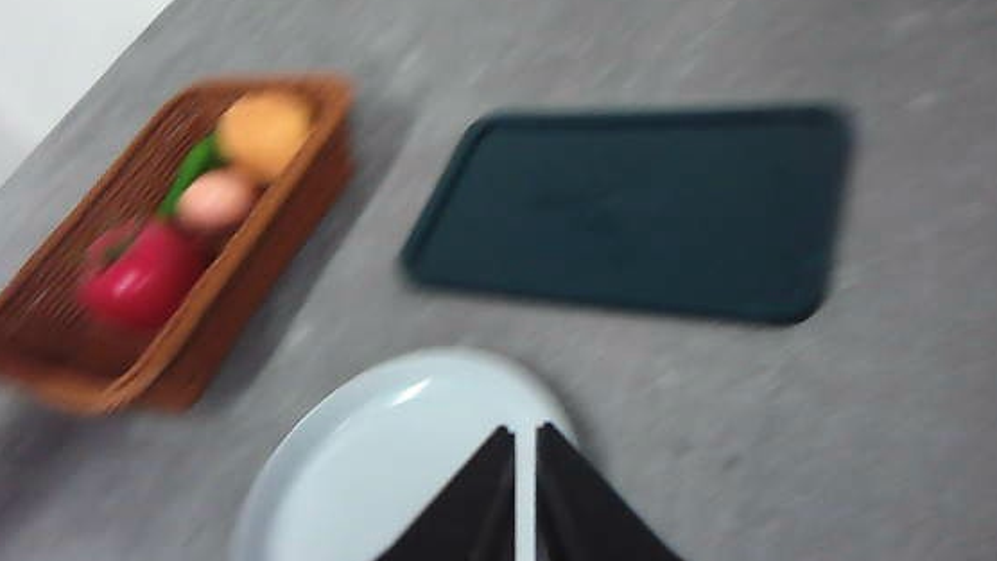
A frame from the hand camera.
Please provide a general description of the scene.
A brown basket holding several colourful food-like items, including a shiny red one, stands on a grey surface. A dark rectangular tray and a pale round plate are also on the surface. The tips of a dark gripper are visible at the bottom edge of the slightly blurred image.
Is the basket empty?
No, it is not empty.
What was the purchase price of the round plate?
The photo cannot show its price.
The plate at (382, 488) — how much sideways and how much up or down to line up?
left: 0.074 m / down: 0.199 m
